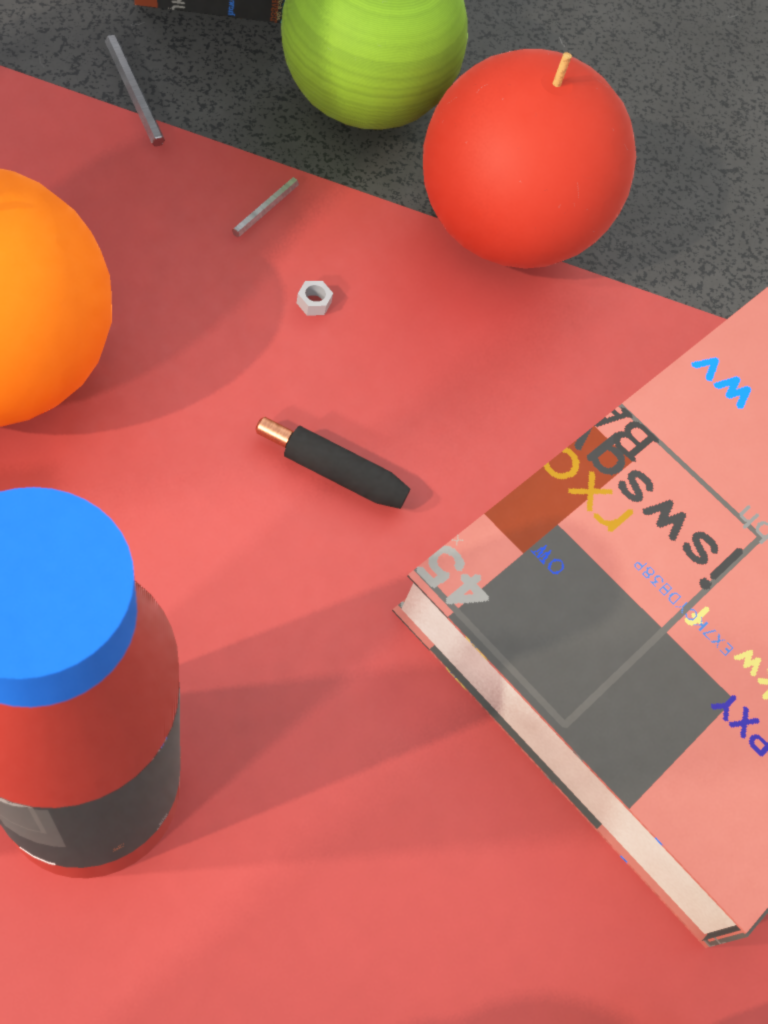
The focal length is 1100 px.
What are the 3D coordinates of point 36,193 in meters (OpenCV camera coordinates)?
(-0.088, -0.080, 0.278)

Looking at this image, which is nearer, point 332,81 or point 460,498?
point 460,498

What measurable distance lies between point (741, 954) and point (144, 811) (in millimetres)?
156

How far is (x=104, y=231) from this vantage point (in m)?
0.35

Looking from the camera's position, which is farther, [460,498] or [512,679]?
[460,498]

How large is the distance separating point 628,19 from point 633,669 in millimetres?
286

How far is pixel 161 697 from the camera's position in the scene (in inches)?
7.42

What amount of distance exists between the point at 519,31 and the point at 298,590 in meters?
0.25

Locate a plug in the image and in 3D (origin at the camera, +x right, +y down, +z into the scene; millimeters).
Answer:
[336, 463], at (-13, -14, 312)

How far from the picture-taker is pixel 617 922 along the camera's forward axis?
0.28m

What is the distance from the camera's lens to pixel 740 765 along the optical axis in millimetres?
273

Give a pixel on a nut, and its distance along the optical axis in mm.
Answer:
(317, 291), 348 mm

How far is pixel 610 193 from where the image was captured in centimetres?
33.0

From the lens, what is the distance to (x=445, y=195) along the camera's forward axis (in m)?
0.34

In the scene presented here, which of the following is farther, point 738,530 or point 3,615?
point 738,530

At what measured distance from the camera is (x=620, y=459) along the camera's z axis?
1.016 feet

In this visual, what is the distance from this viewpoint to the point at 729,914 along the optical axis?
0.26 m

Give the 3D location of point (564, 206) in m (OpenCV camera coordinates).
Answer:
(0.053, -0.090, 0.325)

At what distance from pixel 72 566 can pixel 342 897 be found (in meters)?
0.14
